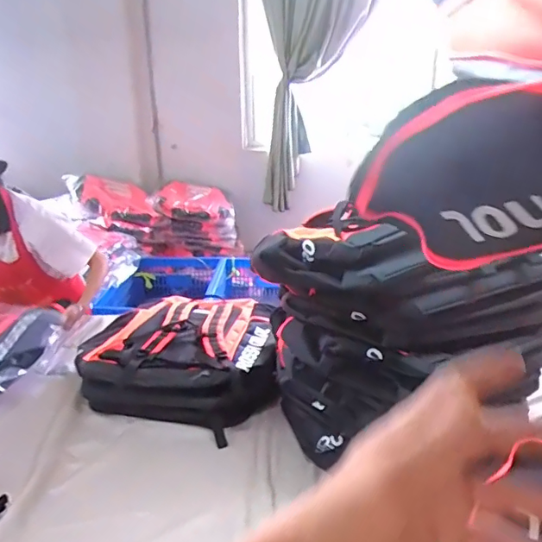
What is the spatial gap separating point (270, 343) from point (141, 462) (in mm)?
429

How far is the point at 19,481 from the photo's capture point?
41.31 inches

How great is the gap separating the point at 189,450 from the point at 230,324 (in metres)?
0.374

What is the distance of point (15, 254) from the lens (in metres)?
1.568

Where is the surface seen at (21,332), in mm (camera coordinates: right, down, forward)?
(-692, 171, 1388)

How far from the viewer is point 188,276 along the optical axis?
9.354 ft

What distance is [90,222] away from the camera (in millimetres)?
2755

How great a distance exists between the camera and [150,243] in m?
2.862

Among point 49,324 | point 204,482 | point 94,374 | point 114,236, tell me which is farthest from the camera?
point 114,236

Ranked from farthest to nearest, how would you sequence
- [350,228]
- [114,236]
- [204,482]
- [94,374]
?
1. [114,236]
2. [94,374]
3. [204,482]
4. [350,228]

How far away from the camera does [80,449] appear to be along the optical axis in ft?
3.793

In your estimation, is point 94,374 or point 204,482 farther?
point 94,374

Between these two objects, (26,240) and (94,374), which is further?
(26,240)

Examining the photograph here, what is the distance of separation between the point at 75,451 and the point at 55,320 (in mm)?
471

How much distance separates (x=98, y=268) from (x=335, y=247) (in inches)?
40.46

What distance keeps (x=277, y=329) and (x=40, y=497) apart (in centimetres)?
61.9

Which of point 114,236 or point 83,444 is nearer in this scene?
point 83,444

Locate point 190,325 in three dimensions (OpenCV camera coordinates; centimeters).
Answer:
(-21.7, 14.7, 134.9)

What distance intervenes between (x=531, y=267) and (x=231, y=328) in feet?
2.551

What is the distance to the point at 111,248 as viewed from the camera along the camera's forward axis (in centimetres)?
257.5

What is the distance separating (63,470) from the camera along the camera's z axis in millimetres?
1093

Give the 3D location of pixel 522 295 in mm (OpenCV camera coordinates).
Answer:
(466, 46, 929)

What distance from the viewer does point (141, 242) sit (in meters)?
2.796
